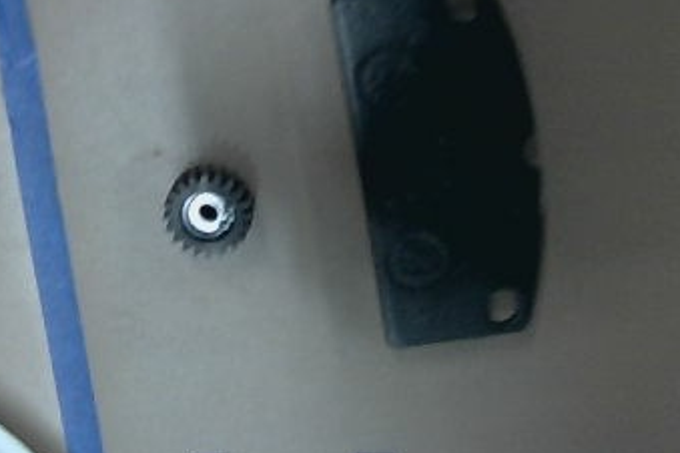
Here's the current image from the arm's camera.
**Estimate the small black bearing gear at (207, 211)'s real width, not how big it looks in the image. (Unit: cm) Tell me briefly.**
Measured across, the small black bearing gear at (207, 211) comes to 2.1 cm.

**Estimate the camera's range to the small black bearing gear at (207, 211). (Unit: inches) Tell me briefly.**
The camera sees the small black bearing gear at (207, 211) at a depth of 9.0 in.

